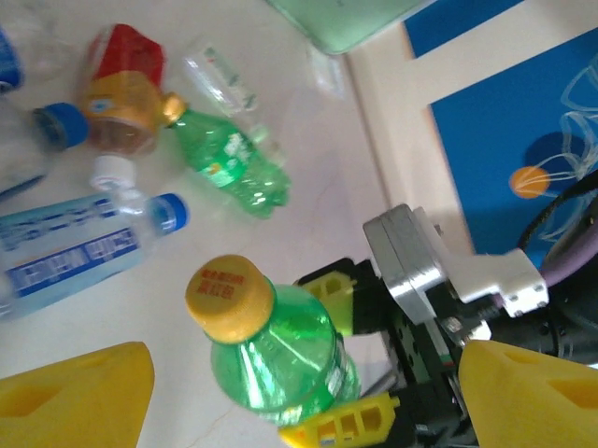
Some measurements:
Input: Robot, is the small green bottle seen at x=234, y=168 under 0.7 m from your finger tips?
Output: Yes.
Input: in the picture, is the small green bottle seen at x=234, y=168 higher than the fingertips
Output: Yes.
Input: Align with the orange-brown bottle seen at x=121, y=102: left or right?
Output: Left.
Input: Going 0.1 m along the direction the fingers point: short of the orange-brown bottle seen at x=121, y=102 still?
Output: Yes.
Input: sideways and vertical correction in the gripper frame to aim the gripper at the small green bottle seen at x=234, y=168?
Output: Left by 0.067 m, down by 0.034 m.
